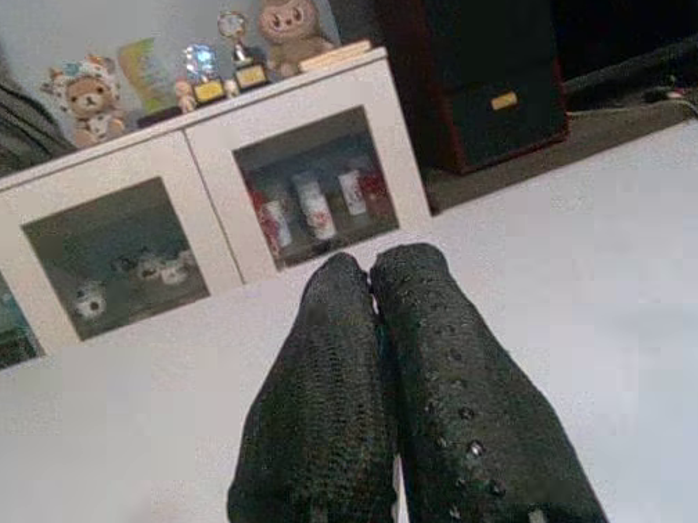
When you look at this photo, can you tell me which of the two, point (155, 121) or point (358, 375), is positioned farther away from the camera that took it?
point (155, 121)

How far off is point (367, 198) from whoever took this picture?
around 1027 millimetres

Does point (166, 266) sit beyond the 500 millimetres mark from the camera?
yes

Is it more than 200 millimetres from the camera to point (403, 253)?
no

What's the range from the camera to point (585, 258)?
around 398 millimetres

